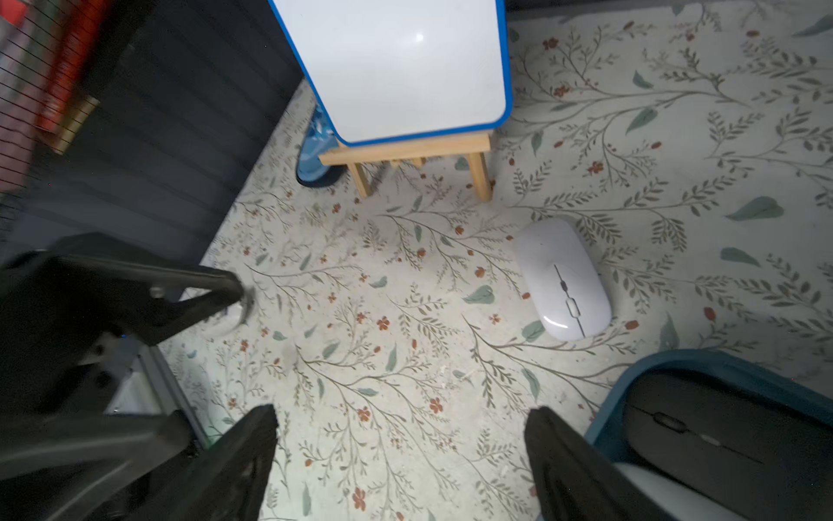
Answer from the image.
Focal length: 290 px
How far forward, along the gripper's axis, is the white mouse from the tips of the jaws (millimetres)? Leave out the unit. 156
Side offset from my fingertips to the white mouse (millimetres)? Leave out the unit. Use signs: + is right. 148
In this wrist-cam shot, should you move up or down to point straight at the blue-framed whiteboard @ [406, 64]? up
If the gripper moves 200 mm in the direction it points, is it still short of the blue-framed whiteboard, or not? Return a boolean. True
